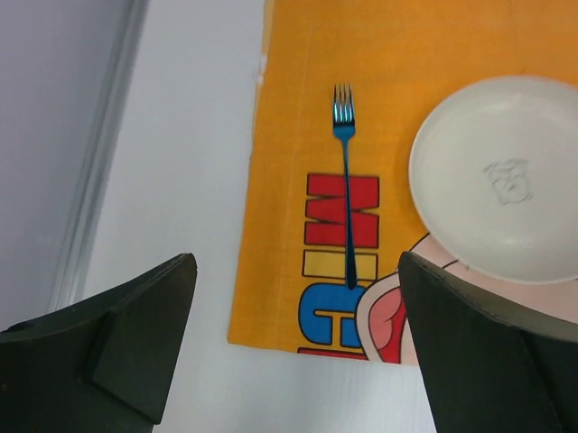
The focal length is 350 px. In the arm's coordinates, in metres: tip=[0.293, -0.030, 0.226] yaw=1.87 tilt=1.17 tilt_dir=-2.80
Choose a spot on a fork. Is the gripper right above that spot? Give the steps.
Fork: at (346, 198)
Spot straight below the gripper: (321, 298)
Offset right in the picture ≈ 0.027 m
Offset up in the picture ≈ 0.099 m
Picture right, in the arm's axes = (cos(yaw), sin(yaw)) = (cos(1.87), sin(1.87)) = (-0.295, 0.956)
Picture up, in the arm's axes = (-sin(yaw), cos(yaw)) = (-0.956, -0.295)
Move = offset right × picture right + offset up × picture up = 0.027 × (-0.295, 0.956) + 0.099 × (-0.956, -0.295) = (-0.103, -0.003) m
Target = tip + move = (0.293, -0.030) + (-0.103, -0.003) = (0.190, -0.033) m
Length of the move = √((-0.103)² + (-0.003)²) = 0.103 m
Lined up (within 0.02 m)? 0.103 ≥ 0.02, so no
